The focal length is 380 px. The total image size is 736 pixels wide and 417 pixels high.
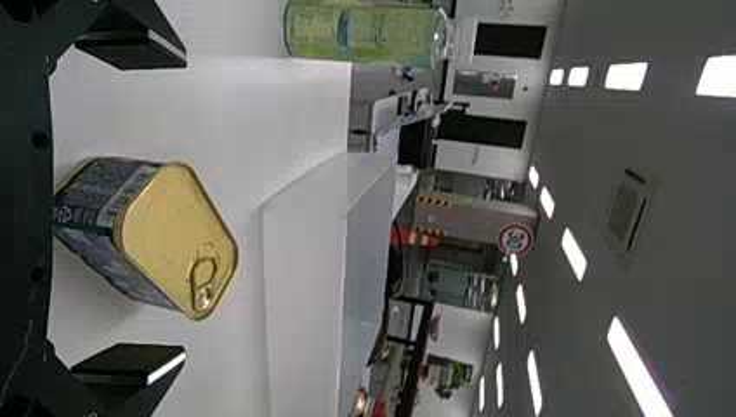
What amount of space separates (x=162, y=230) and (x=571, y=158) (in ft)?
21.538

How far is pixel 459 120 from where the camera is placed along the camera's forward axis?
847.9cm

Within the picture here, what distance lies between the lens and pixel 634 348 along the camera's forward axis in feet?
10.257

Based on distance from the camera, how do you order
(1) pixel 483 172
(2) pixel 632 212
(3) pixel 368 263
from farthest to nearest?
(1) pixel 483 172
(2) pixel 632 212
(3) pixel 368 263

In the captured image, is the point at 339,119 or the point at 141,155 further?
the point at 339,119

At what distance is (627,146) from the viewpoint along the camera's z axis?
413.0 cm

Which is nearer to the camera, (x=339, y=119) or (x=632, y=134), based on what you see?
(x=339, y=119)

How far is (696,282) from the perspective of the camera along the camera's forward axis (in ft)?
8.950

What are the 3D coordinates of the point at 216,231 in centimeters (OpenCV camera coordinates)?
(-9.3, 1.5, 23.0)

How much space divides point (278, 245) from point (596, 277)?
485.5cm

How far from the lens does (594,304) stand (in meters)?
4.231

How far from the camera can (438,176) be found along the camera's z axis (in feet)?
29.610

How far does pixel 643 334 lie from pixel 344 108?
3.840 meters

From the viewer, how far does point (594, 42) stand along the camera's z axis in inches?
222.94

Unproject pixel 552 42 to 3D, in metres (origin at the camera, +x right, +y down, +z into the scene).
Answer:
(3.602, -3.220, 7.284)

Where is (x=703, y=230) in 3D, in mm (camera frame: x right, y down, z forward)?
(2488, 171, 2760)

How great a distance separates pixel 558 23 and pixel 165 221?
8.664 metres

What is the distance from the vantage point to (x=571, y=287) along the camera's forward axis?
4.978m

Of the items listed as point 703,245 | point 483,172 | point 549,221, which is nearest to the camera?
point 703,245

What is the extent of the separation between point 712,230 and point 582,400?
2.464m

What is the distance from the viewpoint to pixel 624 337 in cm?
331.0

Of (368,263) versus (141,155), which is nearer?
(141,155)

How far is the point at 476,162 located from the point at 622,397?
232.50 inches
